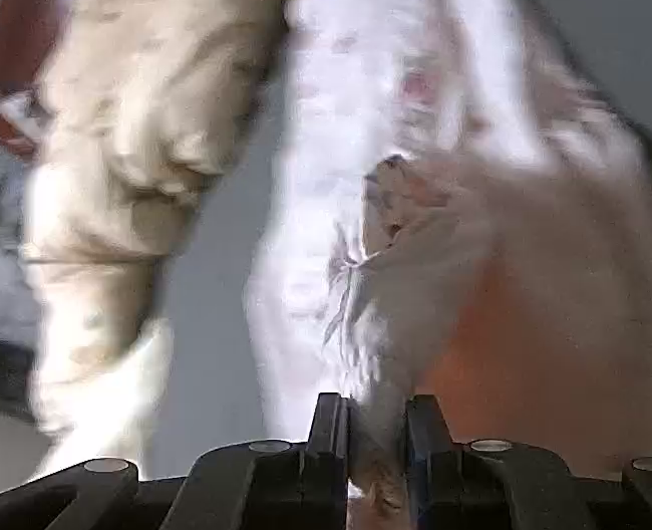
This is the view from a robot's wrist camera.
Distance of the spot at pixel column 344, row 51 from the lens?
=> 611mm
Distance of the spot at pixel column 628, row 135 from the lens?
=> 279mm
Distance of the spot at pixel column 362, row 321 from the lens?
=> 132mm
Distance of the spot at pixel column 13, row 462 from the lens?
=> 2367mm
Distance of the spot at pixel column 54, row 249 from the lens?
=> 996mm
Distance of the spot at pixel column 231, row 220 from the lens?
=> 797mm
